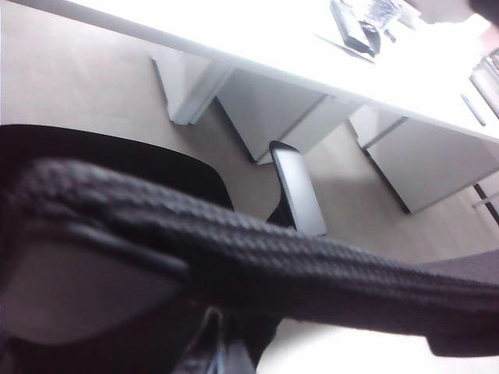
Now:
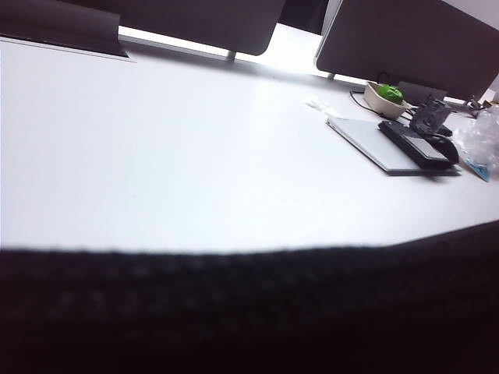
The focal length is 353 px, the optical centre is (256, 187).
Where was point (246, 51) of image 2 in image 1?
out of view
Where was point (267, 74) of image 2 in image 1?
out of view
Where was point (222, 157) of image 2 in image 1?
out of view
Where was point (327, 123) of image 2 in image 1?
out of view
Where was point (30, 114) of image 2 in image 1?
out of view
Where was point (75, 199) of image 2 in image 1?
out of view
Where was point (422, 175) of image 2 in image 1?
[342, 51]
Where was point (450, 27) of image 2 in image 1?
out of view
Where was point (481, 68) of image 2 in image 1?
out of view
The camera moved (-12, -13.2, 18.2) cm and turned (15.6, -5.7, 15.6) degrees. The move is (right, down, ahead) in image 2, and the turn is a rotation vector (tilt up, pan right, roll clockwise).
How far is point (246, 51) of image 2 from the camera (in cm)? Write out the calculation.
Match in image 1: out of view, so can't triangulate
Depth by eye ≈ 101.0 cm
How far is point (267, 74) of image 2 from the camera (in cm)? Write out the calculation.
Match in image 1: out of view, so can't triangulate
Depth by eye ≈ 103.4 cm
